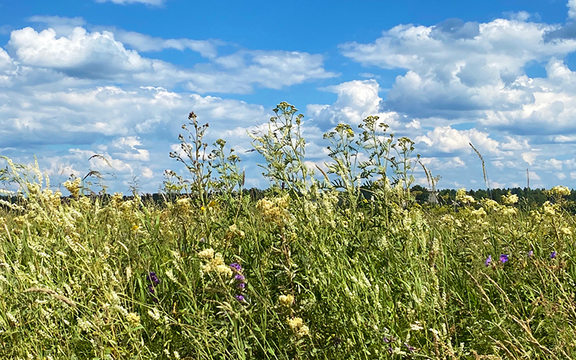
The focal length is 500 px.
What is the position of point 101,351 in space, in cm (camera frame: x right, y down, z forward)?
(-86, 79, 230)

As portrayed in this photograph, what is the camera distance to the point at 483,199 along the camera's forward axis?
221 inches

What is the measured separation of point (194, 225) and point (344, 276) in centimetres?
155

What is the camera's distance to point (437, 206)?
6.55 m

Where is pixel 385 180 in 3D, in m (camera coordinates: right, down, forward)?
(0.75, 0.00, 3.83)

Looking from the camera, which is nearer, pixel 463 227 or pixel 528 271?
pixel 528 271

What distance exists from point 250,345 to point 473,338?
3.96ft

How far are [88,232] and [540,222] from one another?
3.90 m

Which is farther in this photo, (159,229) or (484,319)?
(159,229)

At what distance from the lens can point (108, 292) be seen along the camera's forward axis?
2.73m

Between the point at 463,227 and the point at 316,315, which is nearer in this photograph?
the point at 316,315

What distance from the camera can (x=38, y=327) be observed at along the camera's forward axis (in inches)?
118

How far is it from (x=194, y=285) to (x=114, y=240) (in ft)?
5.00

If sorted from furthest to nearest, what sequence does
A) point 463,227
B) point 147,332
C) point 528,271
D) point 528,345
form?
1. point 463,227
2. point 528,271
3. point 147,332
4. point 528,345

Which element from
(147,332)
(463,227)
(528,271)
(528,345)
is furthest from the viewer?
(463,227)

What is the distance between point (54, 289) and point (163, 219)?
6.50ft

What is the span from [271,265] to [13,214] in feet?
21.5

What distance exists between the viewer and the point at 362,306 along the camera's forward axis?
8.38 ft

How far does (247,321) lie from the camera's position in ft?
9.12

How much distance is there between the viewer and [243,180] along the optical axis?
14.5 ft

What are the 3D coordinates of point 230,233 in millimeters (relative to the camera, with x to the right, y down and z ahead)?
(-376, 348, 3242)

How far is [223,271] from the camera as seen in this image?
2227mm

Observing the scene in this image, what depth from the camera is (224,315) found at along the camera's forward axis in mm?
2684
